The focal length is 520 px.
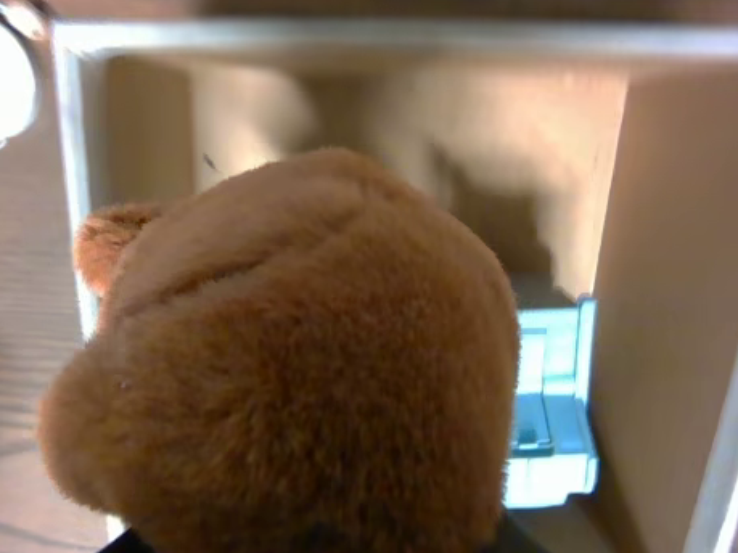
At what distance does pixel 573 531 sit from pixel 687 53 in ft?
0.600

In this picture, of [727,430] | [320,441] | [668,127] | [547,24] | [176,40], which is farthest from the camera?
[547,24]

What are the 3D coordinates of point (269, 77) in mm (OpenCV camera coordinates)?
(-42, -83, 216)

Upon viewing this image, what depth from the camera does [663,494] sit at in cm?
18.8

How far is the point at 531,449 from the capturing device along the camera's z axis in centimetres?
18.4

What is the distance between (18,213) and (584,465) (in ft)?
0.842

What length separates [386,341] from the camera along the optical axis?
0.213 feet

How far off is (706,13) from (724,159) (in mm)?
92

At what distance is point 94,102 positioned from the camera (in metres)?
0.127

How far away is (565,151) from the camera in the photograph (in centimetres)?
22.8

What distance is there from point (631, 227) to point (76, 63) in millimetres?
202

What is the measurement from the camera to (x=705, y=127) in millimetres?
173

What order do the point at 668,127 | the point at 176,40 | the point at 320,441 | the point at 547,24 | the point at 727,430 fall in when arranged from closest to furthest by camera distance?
the point at 320,441 → the point at 176,40 → the point at 727,430 → the point at 668,127 → the point at 547,24

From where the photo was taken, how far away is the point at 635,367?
0.686 feet

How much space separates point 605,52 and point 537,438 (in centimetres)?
12.3

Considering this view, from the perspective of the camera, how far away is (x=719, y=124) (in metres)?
0.166

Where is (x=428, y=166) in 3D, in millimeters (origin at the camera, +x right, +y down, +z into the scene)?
(25, -48, 228)

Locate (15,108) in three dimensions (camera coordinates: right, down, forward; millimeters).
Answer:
(-148, -70, 205)

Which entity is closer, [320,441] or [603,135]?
[320,441]

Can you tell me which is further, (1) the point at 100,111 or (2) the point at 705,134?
(2) the point at 705,134

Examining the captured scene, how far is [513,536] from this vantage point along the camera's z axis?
61 millimetres

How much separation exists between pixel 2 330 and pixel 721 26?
34.6cm
